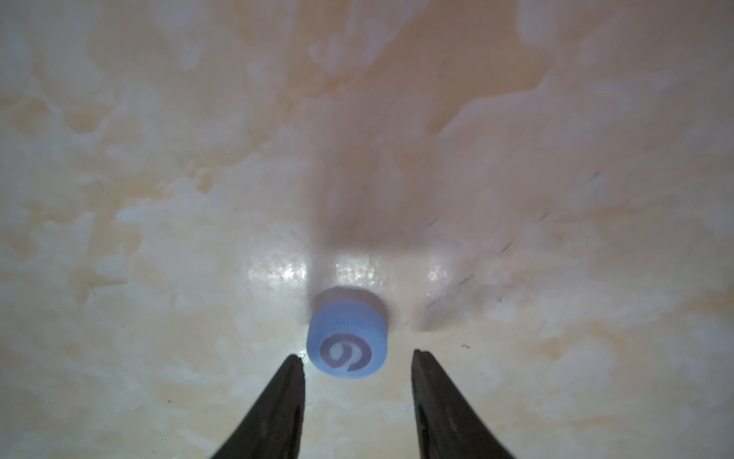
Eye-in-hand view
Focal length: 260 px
Question: Tell me how wide the blue cap is.
(a) 0.029 m (b) 0.018 m
Answer: a

Question: Quick one: depth of the blue cap?
(a) 0.090 m (b) 0.134 m
Answer: a

